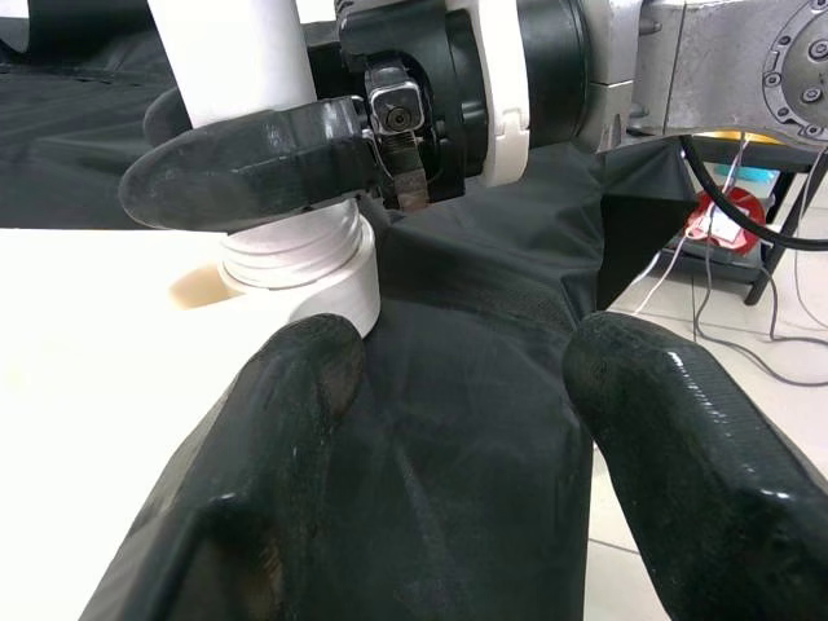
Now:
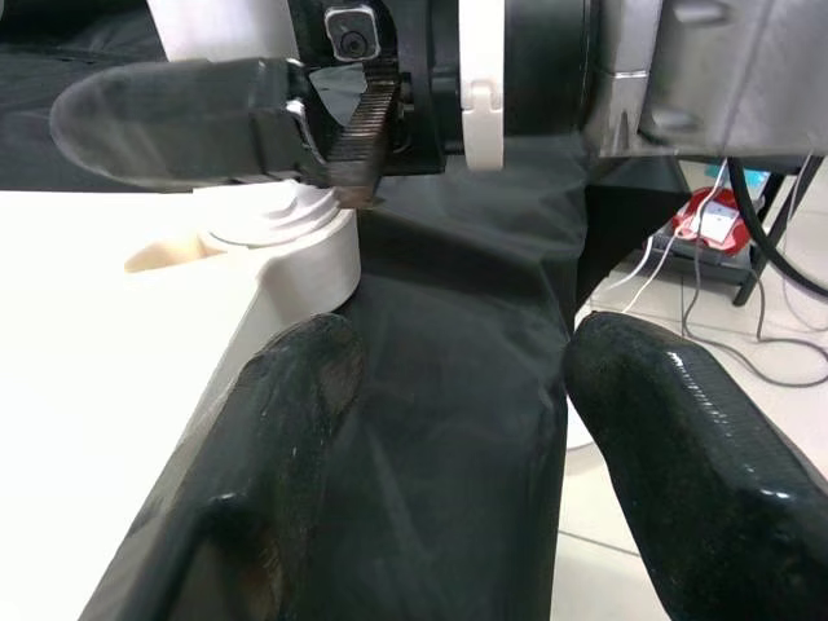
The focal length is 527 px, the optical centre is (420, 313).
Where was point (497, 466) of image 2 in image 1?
[526, 486]
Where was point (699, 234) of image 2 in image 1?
[709, 234]
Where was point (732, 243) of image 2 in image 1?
[743, 242]
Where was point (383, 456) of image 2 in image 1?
[415, 477]
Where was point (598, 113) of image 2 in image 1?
moved
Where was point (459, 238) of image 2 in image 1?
[479, 256]
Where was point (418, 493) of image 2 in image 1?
[450, 514]
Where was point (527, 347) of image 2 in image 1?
[550, 365]
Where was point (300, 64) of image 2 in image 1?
moved
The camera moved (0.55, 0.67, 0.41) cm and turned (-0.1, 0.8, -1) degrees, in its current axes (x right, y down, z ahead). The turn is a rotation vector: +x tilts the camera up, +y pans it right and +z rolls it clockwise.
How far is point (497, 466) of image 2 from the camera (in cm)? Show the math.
In image 1: (526, 486)
Lens distortion: small
With the camera's turn undone = (526, 486) rotated by (0.1, -0.8, 1) degrees = (515, 486)
Shift in y = 486 − 466 = 20 px
Pixels from centre = 486 − 313 = 173 px
Depth = (focal length × move down − pixels from centre × move ahead) ÷ shift = (527 × 0.67 − 173 × 0.41) ÷ 20 = (353.09 − 70.93) ÷ 20 = 282.16 ÷ 20 = 14.1 cm
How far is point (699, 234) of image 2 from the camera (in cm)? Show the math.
In image 1: (709, 234)
Lens distortion: small
With the camera's turn undone = (709, 234) rotated by (0.1, -0.8, 1) degrees = (701, 239)
Shift in y = 239 − 234 = 5 px, too small to triangulate
Depth by eye ≈ 95.6 cm
